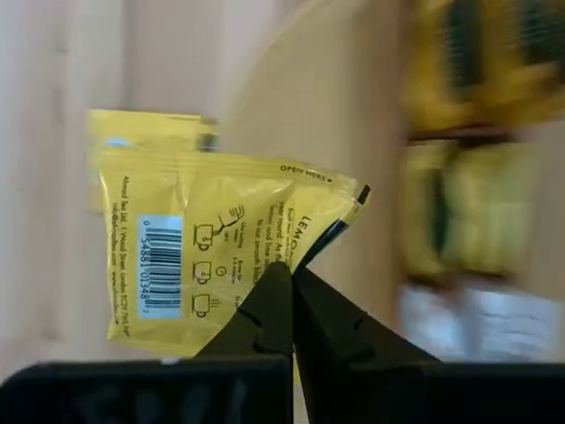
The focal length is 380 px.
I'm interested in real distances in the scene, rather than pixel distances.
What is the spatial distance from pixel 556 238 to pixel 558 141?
0.070m

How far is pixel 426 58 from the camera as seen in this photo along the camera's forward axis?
9.43 inches

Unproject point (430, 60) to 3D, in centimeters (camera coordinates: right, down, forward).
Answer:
(8.9, -9.2, 23.7)

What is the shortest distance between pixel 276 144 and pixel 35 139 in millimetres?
146

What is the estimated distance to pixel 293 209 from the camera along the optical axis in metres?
0.099

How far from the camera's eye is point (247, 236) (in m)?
0.101

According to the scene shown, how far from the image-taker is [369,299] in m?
0.270

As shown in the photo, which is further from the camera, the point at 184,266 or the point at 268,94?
the point at 268,94

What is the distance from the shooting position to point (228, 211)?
0.327 ft

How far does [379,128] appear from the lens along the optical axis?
0.253 metres

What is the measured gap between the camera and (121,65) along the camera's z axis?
0.223m

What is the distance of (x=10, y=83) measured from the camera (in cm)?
21.4

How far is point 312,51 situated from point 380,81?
0.159 feet

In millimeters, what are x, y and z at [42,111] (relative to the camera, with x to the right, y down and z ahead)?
(-144, -60, 219)

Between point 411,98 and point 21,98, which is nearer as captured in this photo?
point 21,98

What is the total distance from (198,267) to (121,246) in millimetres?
21

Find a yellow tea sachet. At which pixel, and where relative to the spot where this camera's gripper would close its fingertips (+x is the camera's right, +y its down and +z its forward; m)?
[199,252], offset (-0.026, -0.009, -0.008)

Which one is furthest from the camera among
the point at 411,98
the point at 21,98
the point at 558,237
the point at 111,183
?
the point at 558,237
